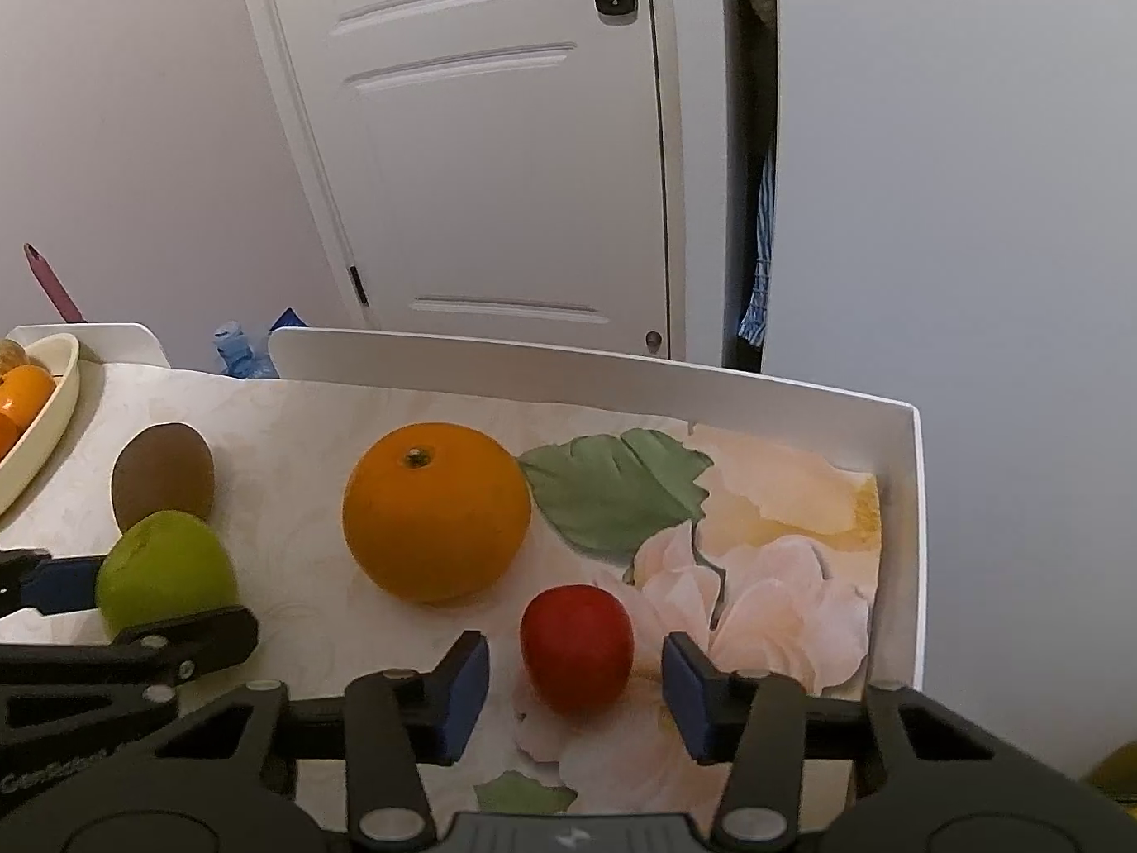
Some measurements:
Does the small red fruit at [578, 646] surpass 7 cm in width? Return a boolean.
False
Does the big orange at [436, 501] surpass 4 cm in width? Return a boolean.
True
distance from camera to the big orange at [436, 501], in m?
0.169 m.
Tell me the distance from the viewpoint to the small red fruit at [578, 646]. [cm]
15.2 cm.
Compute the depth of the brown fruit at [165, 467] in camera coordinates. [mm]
209 mm.
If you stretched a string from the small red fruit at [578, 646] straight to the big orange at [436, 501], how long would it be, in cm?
5.6 cm.
